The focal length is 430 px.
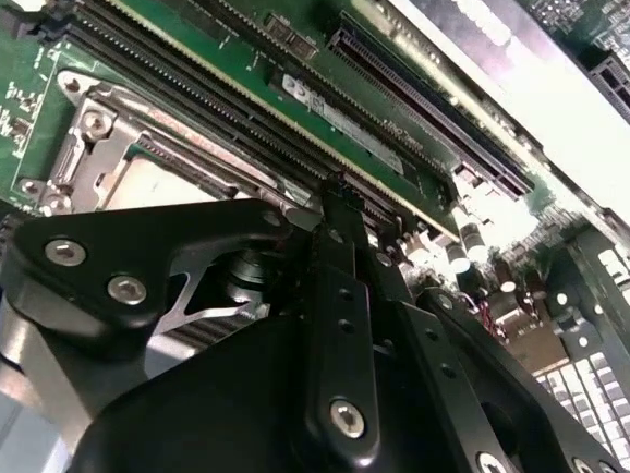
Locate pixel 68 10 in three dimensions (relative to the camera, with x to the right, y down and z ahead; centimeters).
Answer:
(-6.9, -6.3, 11.6)

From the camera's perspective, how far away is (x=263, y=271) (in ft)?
0.36

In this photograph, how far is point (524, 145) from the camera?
75 millimetres

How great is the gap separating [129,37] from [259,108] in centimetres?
4.4

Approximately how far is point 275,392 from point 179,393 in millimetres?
16

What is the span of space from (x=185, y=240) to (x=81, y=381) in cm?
3.4

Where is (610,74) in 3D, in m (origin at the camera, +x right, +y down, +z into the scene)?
(0.086, -0.047, 0.126)

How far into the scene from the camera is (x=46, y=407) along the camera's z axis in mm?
70

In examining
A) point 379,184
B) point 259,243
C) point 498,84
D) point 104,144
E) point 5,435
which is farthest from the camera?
point 5,435

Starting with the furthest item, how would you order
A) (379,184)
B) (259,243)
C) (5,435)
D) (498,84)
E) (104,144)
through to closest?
(5,435) → (104,144) → (379,184) → (259,243) → (498,84)

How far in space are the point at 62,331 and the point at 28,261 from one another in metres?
0.01

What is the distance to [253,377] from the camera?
0.07 meters

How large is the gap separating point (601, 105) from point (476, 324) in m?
0.06

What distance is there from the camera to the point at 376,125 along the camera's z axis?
146mm

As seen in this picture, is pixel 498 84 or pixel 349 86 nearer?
pixel 498 84

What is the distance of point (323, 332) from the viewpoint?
0.08m

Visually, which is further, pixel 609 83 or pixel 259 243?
pixel 609 83

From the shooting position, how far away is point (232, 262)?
0.356ft

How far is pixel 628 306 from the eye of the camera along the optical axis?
15.4 cm

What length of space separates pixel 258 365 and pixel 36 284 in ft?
0.12

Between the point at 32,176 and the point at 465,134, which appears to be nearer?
the point at 465,134

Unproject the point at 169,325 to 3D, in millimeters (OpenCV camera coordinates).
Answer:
(-32, 20, 94)

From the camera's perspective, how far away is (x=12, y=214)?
17.7 centimetres
